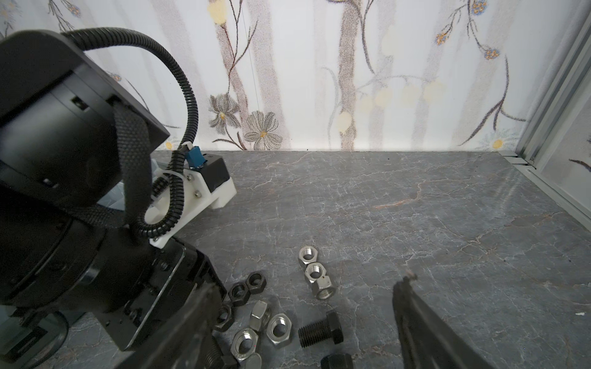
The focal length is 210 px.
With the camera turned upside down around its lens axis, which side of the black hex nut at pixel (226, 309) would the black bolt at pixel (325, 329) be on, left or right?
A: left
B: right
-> A
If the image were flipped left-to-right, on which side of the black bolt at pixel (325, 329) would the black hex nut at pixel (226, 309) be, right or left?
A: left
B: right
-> B
